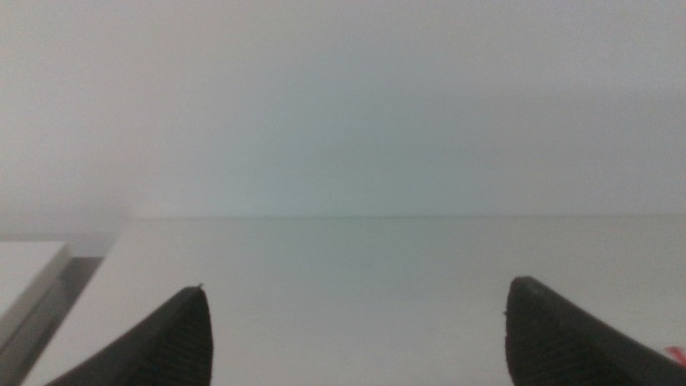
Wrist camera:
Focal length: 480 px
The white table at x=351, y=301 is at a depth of 487 mm.
